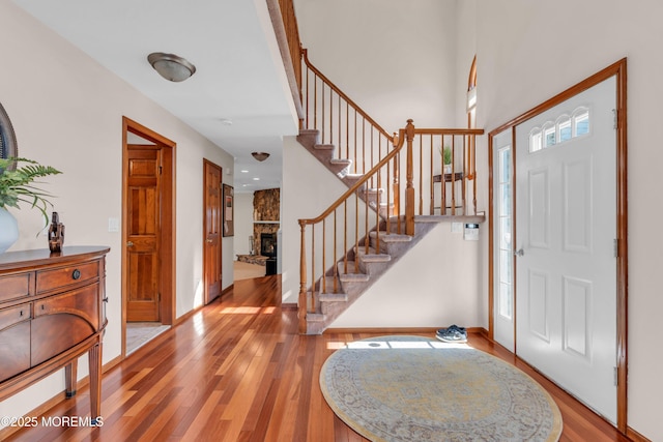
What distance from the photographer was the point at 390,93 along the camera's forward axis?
17.1 feet

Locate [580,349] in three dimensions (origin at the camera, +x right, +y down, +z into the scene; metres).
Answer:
(1.64, 0.84, 2.16)

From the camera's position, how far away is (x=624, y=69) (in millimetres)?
1820

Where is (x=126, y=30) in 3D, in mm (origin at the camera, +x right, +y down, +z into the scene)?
(-1274, -1186, 2047)

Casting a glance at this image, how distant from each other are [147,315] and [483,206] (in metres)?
3.92

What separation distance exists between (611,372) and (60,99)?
3.79 metres

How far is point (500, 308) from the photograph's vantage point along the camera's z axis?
10.4 ft

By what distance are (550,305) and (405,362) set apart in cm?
119

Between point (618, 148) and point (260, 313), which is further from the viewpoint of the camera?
point (260, 313)

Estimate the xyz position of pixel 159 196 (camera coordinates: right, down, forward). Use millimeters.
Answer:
(-1945, -280, 3709)

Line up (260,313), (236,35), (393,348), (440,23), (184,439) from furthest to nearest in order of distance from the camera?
(440,23) → (260,313) → (393,348) → (236,35) → (184,439)

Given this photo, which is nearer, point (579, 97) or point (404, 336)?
point (579, 97)

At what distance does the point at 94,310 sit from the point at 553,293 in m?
3.03

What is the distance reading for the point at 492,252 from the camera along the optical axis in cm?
326

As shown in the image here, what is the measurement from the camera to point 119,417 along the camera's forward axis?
1.96 m

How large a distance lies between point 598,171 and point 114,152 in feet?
11.5

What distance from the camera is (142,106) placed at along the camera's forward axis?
3.05 meters

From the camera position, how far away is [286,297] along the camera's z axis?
174 inches

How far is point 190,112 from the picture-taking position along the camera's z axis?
139 inches

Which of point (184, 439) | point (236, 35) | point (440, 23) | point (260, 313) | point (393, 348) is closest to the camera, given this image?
point (184, 439)

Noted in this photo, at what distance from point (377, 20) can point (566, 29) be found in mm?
3577

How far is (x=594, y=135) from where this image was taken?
2.04 meters

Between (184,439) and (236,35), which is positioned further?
(236,35)
